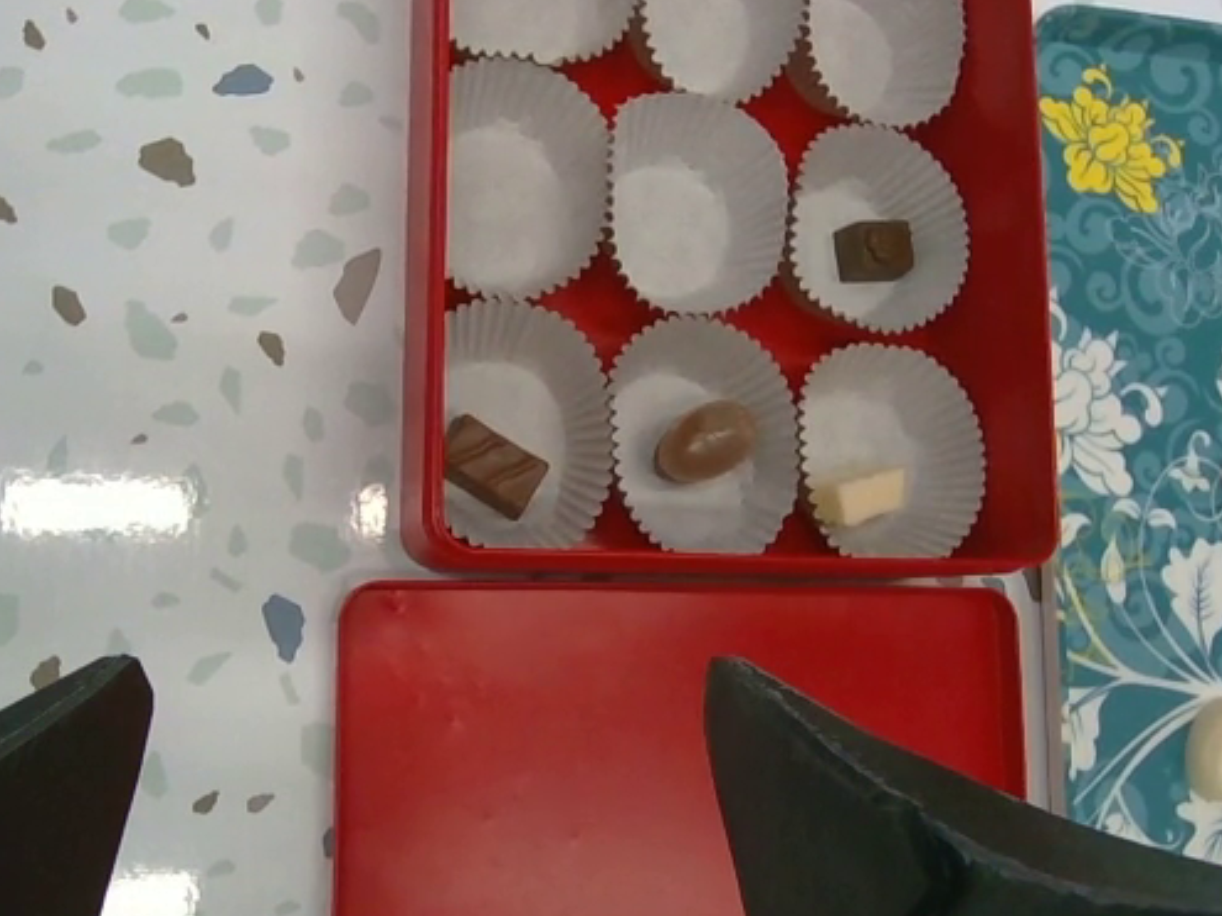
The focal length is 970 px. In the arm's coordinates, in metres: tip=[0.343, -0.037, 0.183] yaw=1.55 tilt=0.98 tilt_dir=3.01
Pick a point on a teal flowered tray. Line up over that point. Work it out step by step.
Teal flowered tray: at (1141, 95)
Going straight down, the gripper lands at: (356, 657)
Gap right in the image ≈ 0.316 m
Gap up in the image ≈ 0.231 m
Image right, in the arm's axes = (cos(yaw), sin(yaw)) = (cos(1.55), sin(1.55)) = (0.021, 1.000)
Image up, in the arm's axes = (-sin(yaw), cos(yaw)) = (-1.000, 0.021)
Move = gap right × image right + gap up × image up = 0.316 × (0.021, 1.000) + 0.231 × (-1.000, 0.021) = (-0.224, 0.321) m
Goal = tip + move = (0.343, -0.037) + (-0.224, 0.321) = (0.119, 0.284) m
Length of the move = √((-0.224)² + 0.321²) = 0.391 m
Lined up before the move (within 0.02 m)? 0.391 ≥ 0.02, so no
